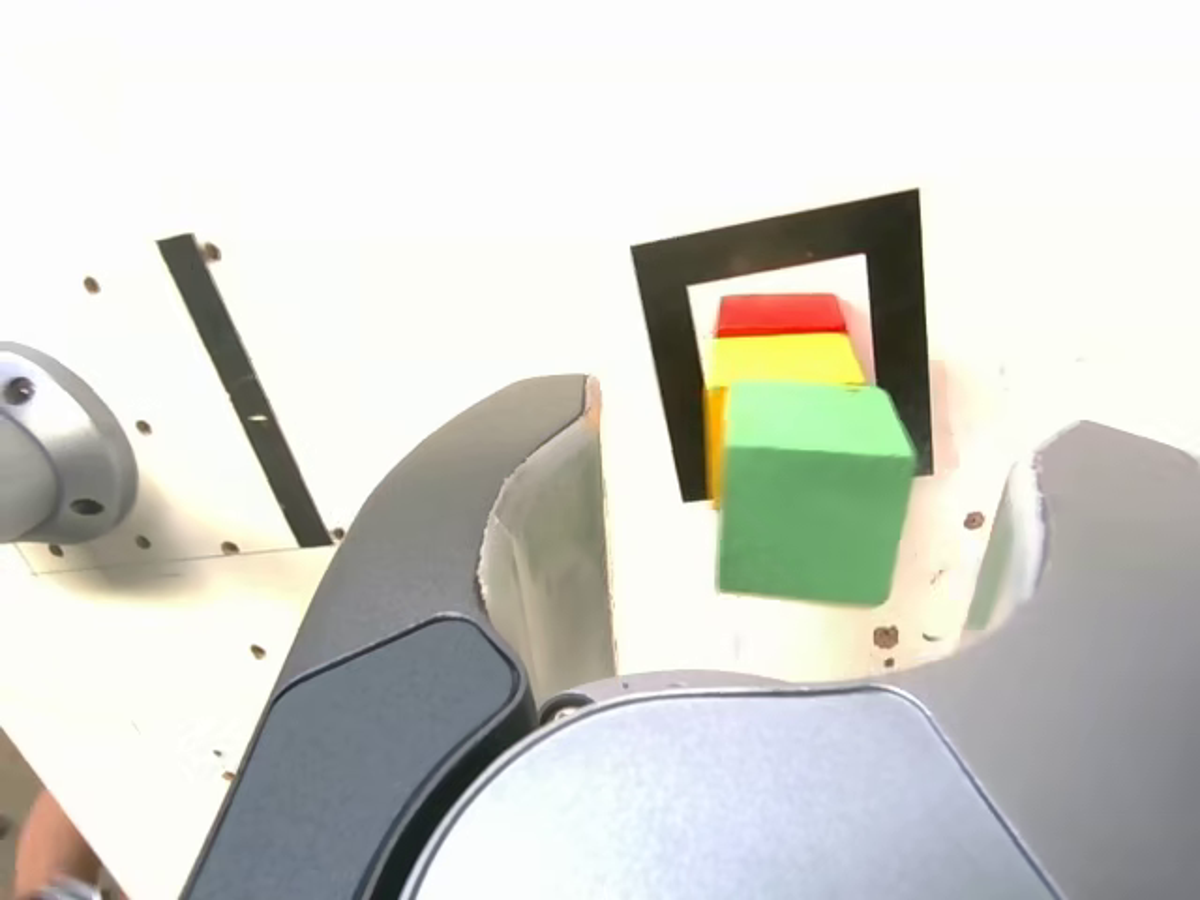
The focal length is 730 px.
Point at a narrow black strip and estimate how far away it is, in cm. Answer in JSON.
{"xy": [239, 389], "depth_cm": 32.0}
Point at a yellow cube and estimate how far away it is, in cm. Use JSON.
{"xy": [777, 360], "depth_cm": 20.5}
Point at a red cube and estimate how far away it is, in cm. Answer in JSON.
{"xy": [780, 314], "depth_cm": 23.6}
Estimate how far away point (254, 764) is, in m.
0.064
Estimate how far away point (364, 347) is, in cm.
29.9
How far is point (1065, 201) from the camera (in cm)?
22.9
